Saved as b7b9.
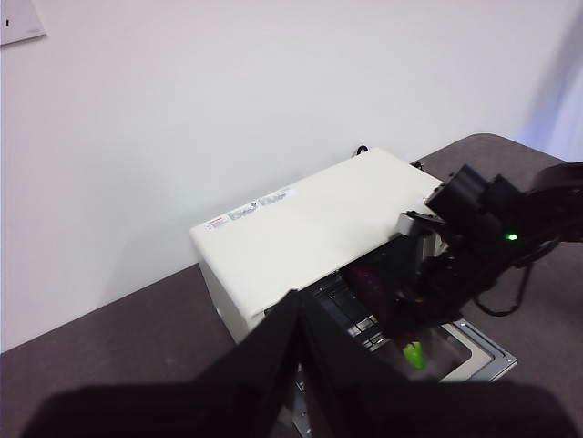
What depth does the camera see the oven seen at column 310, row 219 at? About 0.595 m.
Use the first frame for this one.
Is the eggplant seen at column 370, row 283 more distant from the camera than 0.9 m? No.
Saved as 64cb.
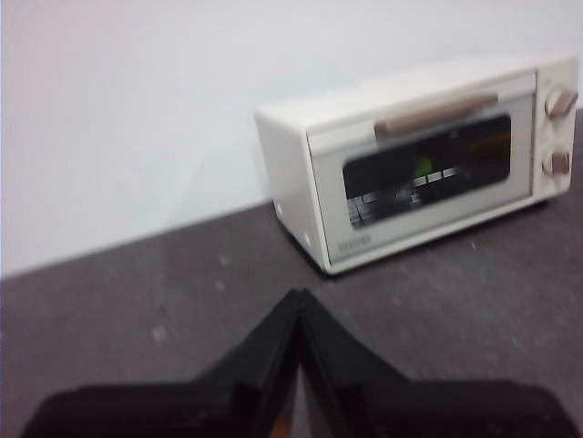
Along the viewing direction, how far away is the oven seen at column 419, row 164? About 0.480 m.
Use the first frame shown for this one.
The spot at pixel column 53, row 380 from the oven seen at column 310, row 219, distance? About 0.508 m.
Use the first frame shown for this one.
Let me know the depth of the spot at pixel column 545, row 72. About 1.180 m.
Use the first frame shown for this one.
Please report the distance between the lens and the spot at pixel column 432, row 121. About 1.038 m.
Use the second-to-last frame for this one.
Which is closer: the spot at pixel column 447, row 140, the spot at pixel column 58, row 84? The spot at pixel column 58, row 84.
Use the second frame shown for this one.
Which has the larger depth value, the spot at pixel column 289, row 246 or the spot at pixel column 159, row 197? The spot at pixel column 159, row 197.
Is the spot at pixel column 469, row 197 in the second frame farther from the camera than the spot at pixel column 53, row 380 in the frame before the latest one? No.
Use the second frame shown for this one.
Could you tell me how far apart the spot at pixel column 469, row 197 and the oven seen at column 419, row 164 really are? About 0.093 m.
